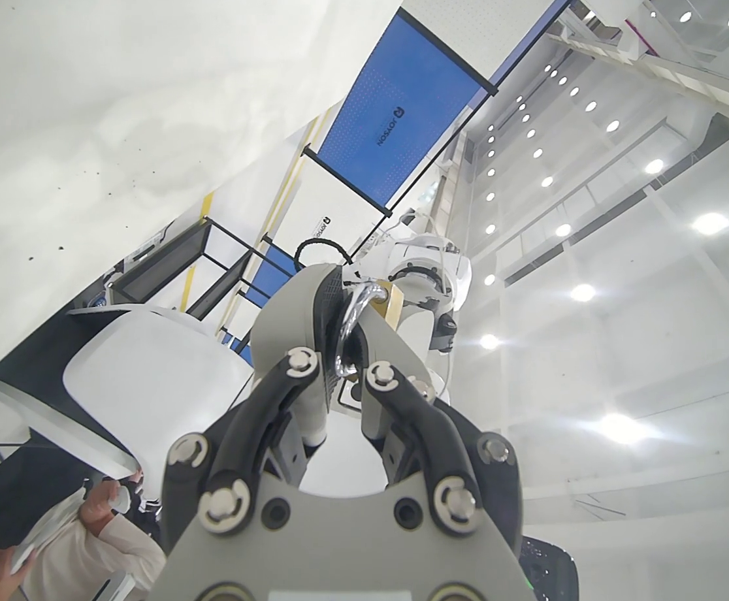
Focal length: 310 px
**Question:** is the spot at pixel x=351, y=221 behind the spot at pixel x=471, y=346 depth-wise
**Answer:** no

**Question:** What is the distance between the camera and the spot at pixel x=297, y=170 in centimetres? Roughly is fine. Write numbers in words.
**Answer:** three hundred seventy-three centimetres

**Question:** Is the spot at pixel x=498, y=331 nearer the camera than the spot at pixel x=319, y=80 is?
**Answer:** no

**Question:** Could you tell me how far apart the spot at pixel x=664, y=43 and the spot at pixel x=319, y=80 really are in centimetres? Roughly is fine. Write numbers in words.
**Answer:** one thousand three hundred one centimetres

